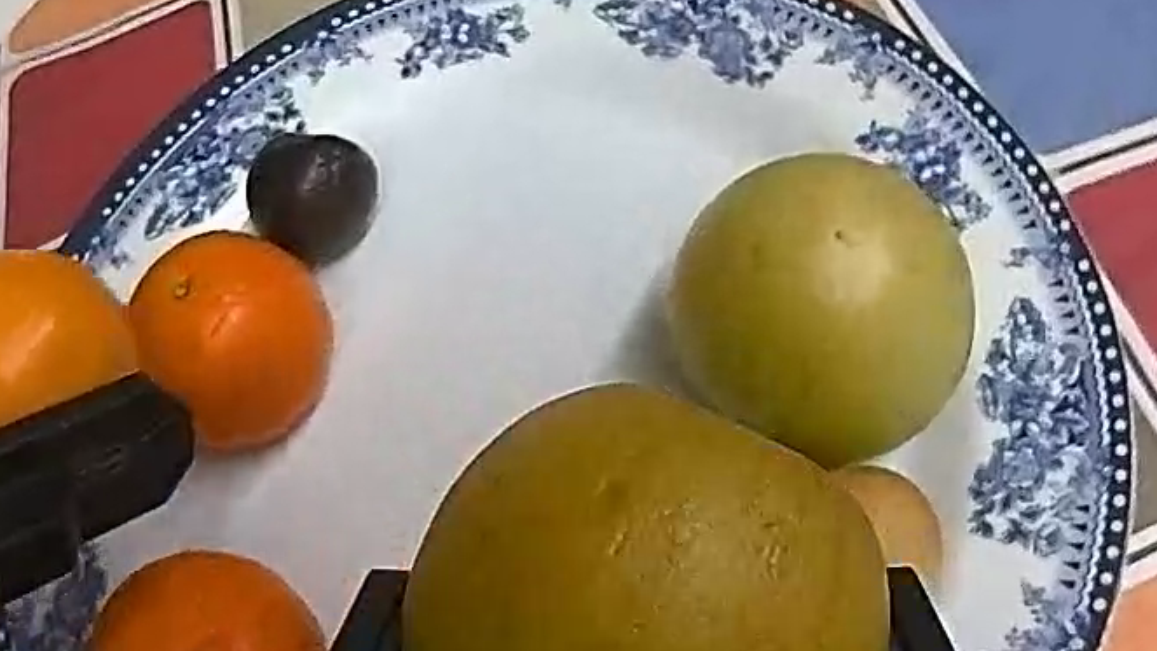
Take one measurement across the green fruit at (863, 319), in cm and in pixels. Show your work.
Physical size ≈ 4.8 cm
Edge pixels: (690, 229), (964, 371)
Apparent size = √((964 - 690)² + (371 - 229)²) = 309 px
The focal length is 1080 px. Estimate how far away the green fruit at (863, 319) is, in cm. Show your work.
Depth = focal length · physical size / apparent size = 1080 · 4.8 / 309 = 16.8 cm
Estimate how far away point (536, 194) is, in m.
0.22
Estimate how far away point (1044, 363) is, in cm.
17.4
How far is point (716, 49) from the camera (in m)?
0.22
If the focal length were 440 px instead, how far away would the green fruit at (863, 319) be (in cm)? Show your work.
Depth = focal length · physical size / apparent size = 440 · 4.8 / 309 = 6.8 cm
